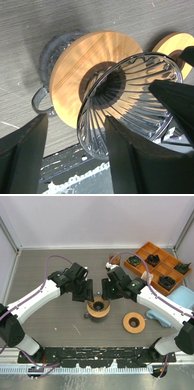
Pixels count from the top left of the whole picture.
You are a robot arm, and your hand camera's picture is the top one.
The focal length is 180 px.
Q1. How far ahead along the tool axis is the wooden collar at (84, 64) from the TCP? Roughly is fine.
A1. 6 cm

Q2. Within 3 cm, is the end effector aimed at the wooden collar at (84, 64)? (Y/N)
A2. Y

